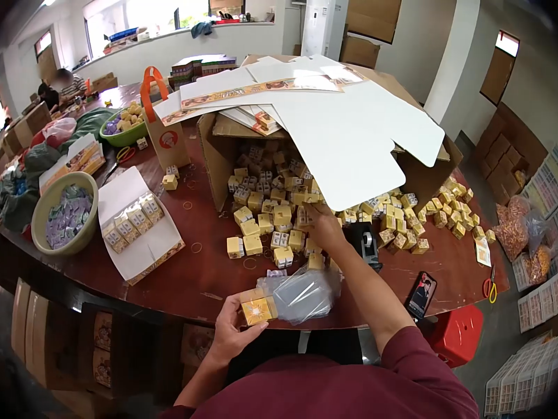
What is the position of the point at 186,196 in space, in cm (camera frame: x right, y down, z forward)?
(-30.9, -4.3, 66.7)

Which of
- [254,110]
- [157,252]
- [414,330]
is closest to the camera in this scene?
[414,330]

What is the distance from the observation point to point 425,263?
56.2 cm

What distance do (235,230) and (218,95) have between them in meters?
0.37

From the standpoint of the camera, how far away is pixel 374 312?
35.1 centimetres

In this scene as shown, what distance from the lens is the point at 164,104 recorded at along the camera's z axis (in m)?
0.44

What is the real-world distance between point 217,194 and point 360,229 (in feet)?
1.40

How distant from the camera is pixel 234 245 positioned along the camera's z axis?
0.54 meters

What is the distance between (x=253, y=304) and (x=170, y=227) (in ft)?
1.19

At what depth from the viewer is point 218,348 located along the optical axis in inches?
12.19

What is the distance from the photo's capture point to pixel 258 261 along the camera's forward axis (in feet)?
1.82

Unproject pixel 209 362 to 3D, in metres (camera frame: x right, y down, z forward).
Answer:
(-0.127, 0.280, 0.303)

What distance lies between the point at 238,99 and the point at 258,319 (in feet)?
1.50

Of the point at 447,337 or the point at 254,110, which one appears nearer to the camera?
the point at 254,110

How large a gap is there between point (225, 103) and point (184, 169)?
39.7cm

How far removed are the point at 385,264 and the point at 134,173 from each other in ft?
2.98

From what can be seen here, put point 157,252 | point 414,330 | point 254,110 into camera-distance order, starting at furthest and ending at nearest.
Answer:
point 157,252
point 254,110
point 414,330

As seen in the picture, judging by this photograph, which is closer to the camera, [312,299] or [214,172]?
[312,299]

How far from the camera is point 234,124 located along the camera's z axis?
426 mm

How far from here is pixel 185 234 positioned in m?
0.58

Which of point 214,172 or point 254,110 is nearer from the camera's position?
point 254,110

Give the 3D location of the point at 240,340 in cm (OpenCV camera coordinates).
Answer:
(-6.5, 22.2, 31.0)

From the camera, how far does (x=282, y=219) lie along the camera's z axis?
56.0 cm
